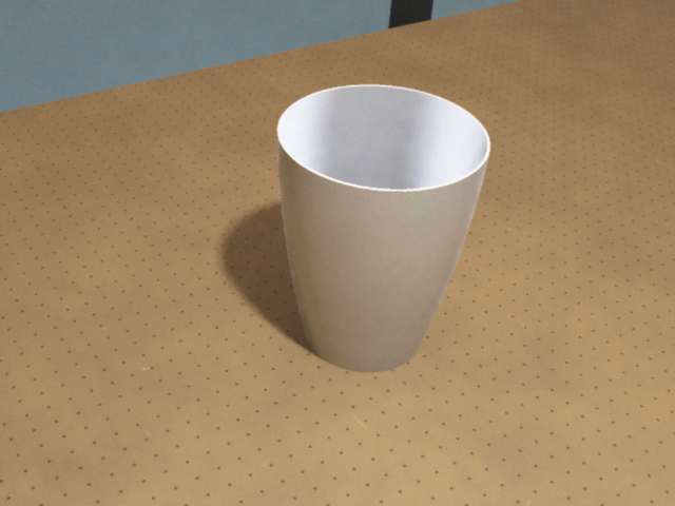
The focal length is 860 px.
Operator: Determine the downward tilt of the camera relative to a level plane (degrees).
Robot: 37
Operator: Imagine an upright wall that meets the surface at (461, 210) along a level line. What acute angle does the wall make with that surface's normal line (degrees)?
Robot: 86
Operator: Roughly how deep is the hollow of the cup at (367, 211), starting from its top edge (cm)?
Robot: 12.2
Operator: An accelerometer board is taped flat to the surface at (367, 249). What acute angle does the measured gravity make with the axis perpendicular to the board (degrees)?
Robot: 85
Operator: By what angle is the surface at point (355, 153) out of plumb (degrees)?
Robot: 6
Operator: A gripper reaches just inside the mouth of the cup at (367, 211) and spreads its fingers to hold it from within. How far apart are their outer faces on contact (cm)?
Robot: 9.6
